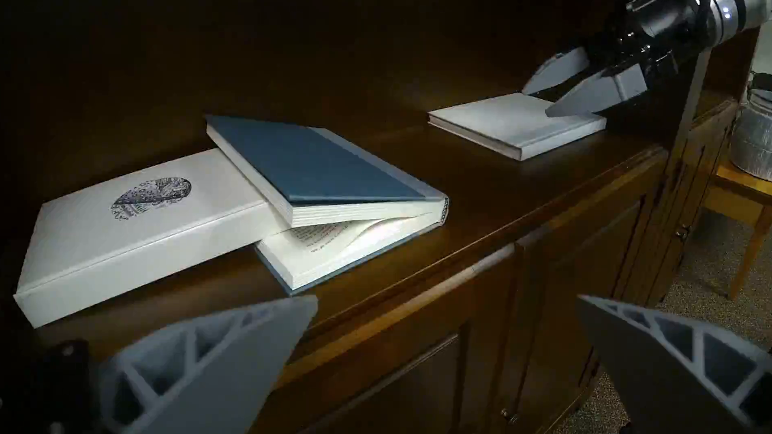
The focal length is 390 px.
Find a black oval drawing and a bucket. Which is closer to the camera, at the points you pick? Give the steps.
Black oval drawing: at (159, 192), depth ≈ 33.5 cm
Bucket: at (771, 144), depth ≈ 118.8 cm
Compare the depths: 33.5 < 118.8
Answer: black oval drawing
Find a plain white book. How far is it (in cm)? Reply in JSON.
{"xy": [105, 239], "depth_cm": 27.3}
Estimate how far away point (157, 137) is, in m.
0.39
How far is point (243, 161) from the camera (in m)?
0.32
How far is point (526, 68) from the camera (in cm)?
77.7
